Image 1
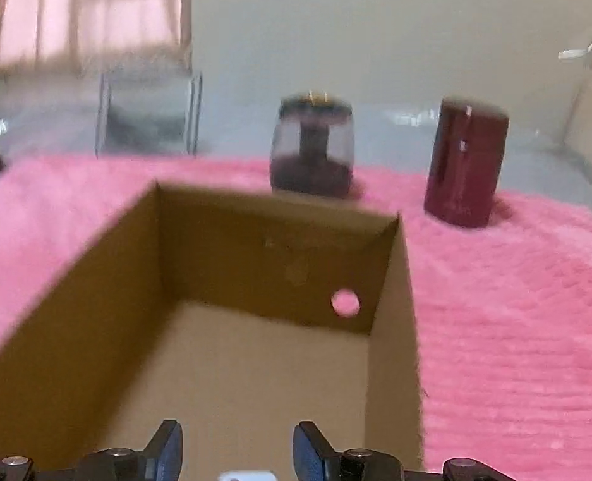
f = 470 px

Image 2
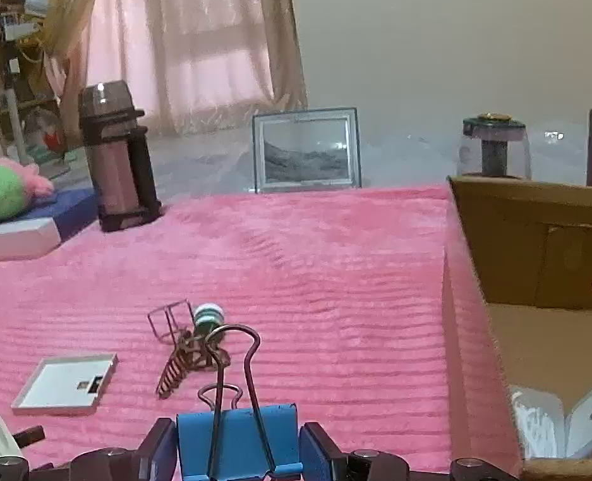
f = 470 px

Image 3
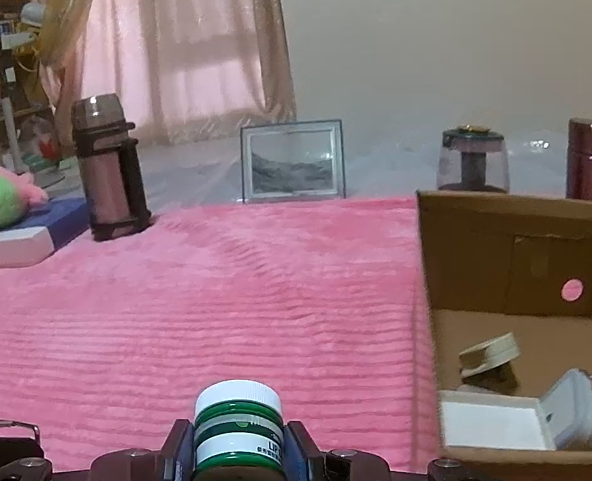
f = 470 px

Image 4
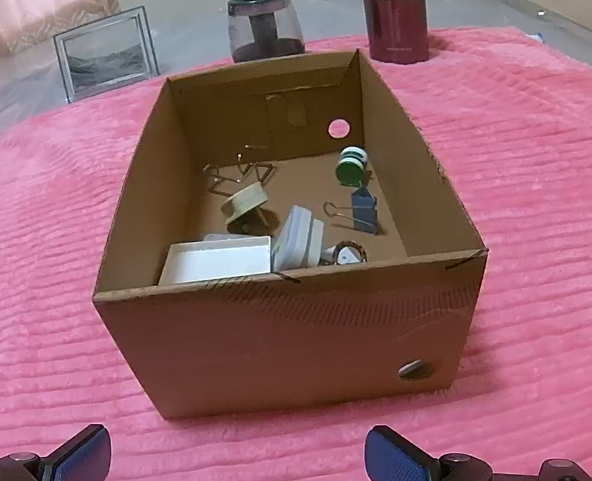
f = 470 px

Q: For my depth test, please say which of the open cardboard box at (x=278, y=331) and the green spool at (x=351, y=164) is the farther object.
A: the green spool
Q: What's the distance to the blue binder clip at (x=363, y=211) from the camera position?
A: 0.437 m
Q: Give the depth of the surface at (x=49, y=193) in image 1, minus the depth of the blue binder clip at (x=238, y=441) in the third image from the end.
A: 0.562 m
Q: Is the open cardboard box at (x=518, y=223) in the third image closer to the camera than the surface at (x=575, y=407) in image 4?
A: no
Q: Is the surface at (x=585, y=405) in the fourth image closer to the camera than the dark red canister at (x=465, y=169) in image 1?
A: yes
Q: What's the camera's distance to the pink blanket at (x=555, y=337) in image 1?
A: 0.476 m
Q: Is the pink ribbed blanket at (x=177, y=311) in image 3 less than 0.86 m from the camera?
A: yes
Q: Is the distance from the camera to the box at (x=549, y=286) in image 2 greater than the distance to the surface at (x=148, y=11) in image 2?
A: no
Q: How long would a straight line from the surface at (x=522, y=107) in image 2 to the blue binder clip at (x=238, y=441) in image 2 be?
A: 1.545 m
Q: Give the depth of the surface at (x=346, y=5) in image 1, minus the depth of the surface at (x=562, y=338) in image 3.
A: 0.888 m
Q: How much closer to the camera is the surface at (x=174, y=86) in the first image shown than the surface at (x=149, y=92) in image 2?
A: 1.364 m
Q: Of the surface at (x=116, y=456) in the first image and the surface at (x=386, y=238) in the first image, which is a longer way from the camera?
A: the surface at (x=386, y=238) in the first image
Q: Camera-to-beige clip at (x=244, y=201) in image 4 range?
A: 0.447 m
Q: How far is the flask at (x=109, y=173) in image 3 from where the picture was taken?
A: 0.855 m
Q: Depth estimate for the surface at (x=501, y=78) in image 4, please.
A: 0.720 m
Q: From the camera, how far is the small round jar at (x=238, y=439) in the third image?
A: 0.122 m
